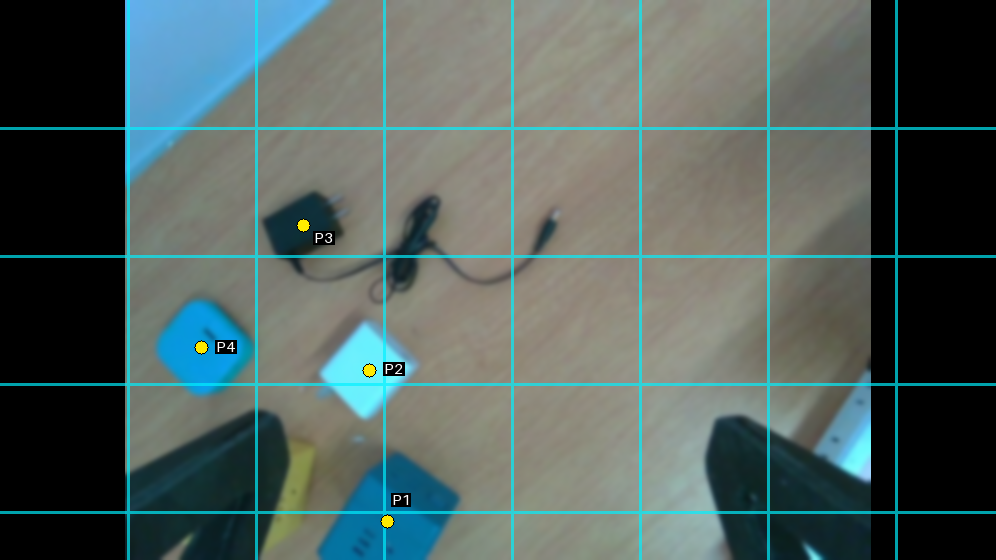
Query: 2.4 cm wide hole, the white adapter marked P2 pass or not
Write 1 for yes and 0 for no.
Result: 0
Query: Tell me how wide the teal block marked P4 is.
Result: 6.7 cm
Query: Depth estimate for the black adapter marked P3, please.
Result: 34.7 cm
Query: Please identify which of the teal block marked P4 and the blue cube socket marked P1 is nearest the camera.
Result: The blue cube socket
